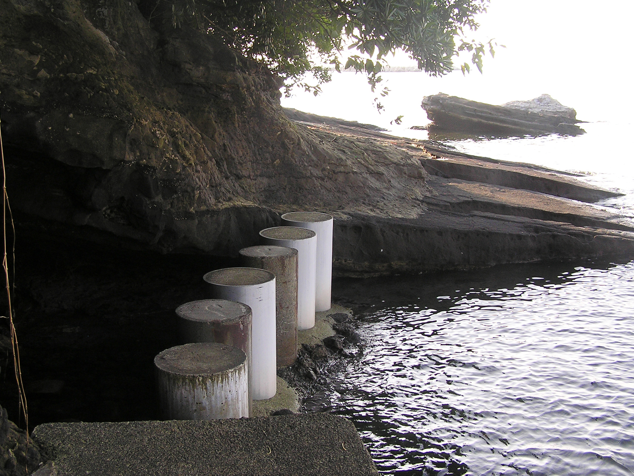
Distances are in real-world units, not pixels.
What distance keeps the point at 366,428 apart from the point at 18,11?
19.6 ft

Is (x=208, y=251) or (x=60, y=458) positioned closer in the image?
(x=60, y=458)

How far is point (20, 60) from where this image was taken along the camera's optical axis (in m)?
6.03

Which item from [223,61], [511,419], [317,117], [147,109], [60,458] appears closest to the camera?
[60,458]

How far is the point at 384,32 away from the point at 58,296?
5.90 meters

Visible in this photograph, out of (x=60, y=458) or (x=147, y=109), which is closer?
(x=60, y=458)

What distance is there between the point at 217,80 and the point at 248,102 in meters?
1.01

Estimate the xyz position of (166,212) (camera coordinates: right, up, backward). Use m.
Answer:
(-1.96, 0.34, -7.03)

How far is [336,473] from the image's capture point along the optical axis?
3.59m

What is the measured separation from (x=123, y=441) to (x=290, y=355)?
3.46 metres

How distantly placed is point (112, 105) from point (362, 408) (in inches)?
182

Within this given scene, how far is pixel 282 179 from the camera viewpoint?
398 inches

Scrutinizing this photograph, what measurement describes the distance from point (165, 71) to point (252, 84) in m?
1.93

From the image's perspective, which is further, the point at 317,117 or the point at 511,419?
the point at 317,117

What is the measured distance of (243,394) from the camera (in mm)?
4737

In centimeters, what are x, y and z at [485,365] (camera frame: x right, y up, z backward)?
(221, -167, -713)

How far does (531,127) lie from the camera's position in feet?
117

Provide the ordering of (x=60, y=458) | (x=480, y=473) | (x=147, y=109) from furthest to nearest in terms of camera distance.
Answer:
(x=147, y=109) > (x=480, y=473) > (x=60, y=458)

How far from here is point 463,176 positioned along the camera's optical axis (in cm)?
1464

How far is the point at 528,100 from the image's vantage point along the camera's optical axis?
46.8 meters

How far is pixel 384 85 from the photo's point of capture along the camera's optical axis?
9.79 m

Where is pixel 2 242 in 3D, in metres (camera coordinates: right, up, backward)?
(-4.24, -0.06, -7.25)

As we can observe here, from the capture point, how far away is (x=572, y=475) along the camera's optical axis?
5.09m
